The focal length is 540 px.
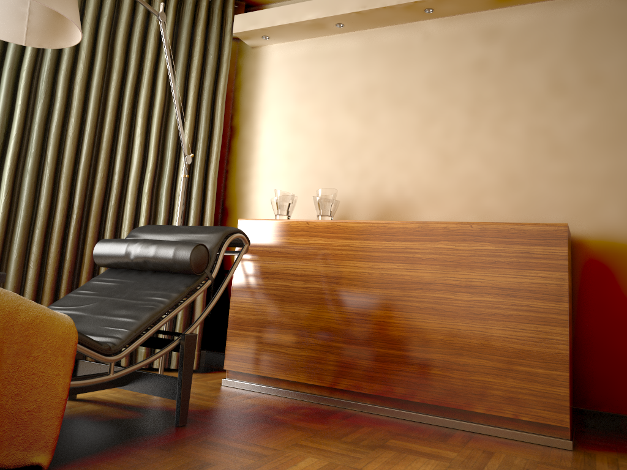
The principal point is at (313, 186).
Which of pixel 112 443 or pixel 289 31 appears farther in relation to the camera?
pixel 289 31

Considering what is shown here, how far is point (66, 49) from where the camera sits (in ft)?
10.7

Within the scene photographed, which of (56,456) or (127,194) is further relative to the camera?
(127,194)

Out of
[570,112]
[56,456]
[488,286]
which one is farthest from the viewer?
[570,112]

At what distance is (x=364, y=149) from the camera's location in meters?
3.25

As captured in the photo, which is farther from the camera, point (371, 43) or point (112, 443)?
point (371, 43)

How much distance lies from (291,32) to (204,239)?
5.65 feet

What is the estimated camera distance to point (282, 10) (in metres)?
3.44

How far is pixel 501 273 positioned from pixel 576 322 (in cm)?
56

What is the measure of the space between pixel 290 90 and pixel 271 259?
4.06 ft

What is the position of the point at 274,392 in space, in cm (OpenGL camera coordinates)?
(-20, -105, -274)

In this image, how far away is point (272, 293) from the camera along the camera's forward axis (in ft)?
9.33

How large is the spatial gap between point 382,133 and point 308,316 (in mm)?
1174

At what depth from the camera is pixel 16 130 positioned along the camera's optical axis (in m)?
3.09

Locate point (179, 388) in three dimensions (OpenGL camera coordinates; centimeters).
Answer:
(-51, -77, -206)

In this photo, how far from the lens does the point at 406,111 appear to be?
318 cm

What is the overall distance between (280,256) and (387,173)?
0.81 metres

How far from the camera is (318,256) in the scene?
9.07ft

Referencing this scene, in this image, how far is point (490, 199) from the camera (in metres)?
2.87

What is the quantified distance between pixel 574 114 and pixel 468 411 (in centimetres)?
155

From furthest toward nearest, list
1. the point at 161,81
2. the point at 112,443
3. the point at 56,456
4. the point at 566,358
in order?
the point at 161,81 > the point at 566,358 > the point at 112,443 > the point at 56,456

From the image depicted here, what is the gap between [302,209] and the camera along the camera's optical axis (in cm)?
337

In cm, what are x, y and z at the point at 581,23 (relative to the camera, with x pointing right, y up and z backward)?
(140, 85, -283)
